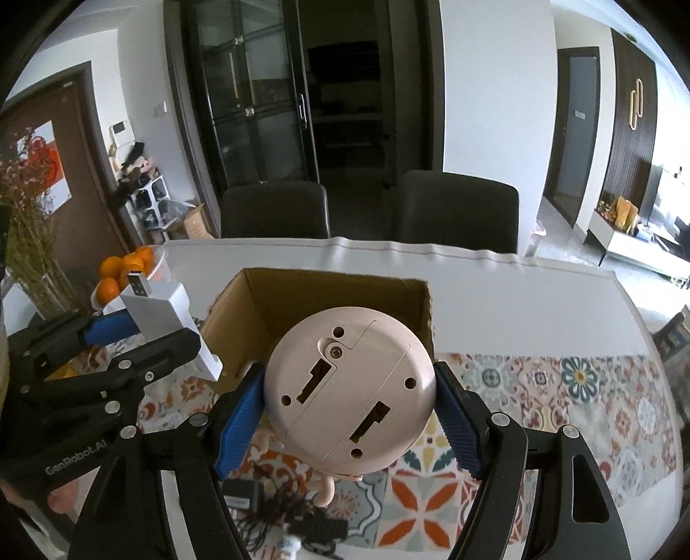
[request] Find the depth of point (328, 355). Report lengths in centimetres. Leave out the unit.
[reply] 9.8
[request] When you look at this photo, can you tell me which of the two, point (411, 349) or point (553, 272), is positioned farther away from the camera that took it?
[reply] point (553, 272)
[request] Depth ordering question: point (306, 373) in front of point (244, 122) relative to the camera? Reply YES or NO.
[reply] YES.
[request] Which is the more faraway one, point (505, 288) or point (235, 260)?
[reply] point (235, 260)
